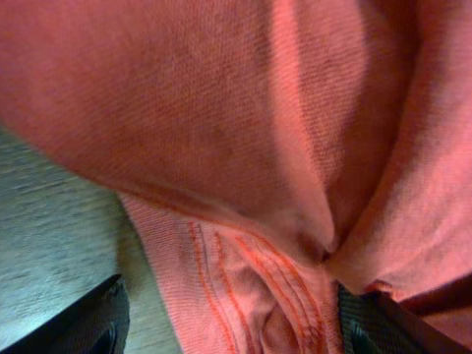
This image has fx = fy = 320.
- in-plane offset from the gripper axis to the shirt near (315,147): 2 cm right; 4 cm up
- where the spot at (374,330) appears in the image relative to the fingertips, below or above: below
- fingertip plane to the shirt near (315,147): 1 cm
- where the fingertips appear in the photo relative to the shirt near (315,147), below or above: below
